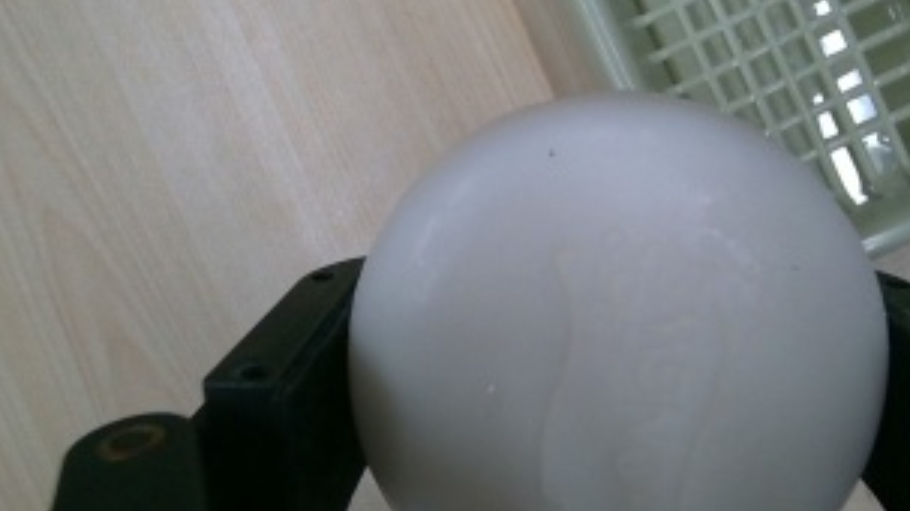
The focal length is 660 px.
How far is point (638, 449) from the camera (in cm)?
6.9
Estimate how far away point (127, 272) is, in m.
0.197
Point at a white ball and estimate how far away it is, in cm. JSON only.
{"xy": [620, 338], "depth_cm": 6.8}
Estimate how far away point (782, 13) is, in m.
0.167
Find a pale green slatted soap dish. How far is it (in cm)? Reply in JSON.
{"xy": [788, 4], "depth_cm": 16.6}
